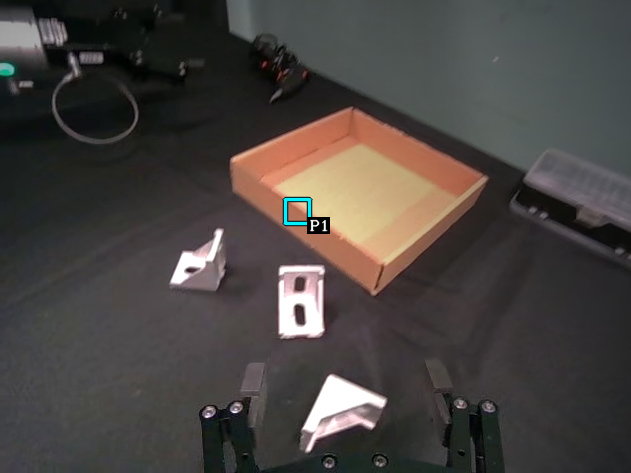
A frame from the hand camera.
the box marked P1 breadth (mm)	206
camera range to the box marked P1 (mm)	366
